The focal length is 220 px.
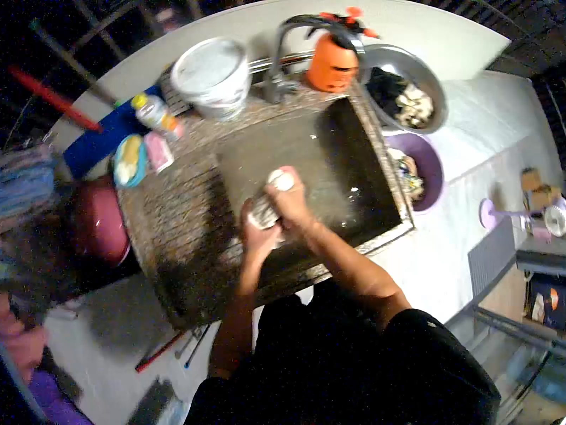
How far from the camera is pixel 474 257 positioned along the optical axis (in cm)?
142.3

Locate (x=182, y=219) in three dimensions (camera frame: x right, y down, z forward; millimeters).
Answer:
(-311, 21, 624)

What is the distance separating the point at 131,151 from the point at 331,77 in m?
0.596

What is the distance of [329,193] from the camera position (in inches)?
29.79

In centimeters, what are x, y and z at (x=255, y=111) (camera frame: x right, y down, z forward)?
(-8.1, -28.2, 56.6)

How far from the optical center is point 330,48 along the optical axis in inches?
16.13

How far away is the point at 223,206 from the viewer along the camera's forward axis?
2.081ft

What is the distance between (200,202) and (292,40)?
613mm

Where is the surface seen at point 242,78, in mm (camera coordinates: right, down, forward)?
(-99, -306, 426)

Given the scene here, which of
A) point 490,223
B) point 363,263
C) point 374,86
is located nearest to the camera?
point 363,263

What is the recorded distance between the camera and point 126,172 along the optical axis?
505 millimetres

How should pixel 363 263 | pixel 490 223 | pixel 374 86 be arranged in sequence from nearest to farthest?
pixel 363 263 < pixel 374 86 < pixel 490 223

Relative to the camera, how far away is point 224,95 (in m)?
0.428

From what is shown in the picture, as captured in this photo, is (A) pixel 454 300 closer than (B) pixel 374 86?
No

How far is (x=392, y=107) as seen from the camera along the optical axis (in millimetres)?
689

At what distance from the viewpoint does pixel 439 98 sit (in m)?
0.665

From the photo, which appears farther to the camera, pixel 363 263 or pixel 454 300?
pixel 454 300

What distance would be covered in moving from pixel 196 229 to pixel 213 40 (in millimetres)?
520

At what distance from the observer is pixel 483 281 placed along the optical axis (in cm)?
142.5

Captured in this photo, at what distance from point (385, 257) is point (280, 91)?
129.2 cm

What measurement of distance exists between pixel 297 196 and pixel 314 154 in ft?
1.168

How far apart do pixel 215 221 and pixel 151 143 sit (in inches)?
11.96
